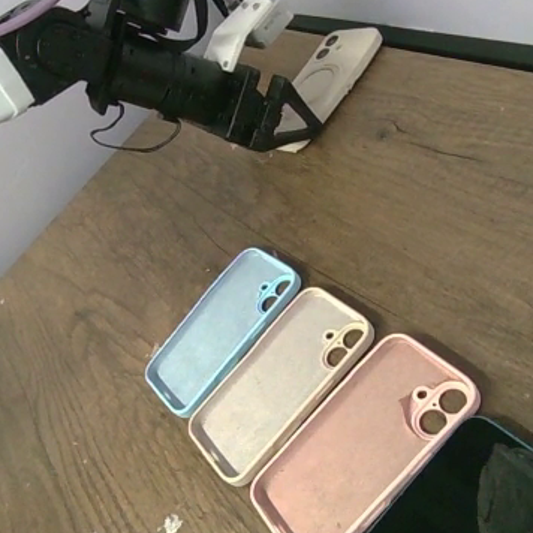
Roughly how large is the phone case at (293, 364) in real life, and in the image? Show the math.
Physical span ≈ 15.3 cm
Endpoints: (210, 461), (346, 305)
Apparent span = √((346 - 210)² + (461 - 305)²) = 207 px
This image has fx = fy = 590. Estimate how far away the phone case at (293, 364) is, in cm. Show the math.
Depth = focal length × physical span / apparent span = 590 × 15.3 / 207 = 43.6 cm
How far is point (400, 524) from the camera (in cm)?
32.7
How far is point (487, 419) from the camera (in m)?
0.329
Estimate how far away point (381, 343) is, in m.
0.390
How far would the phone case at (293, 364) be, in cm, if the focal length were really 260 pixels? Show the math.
Depth = focal length × physical span / apparent span = 260 × 15.3 / 207 = 19.2 cm
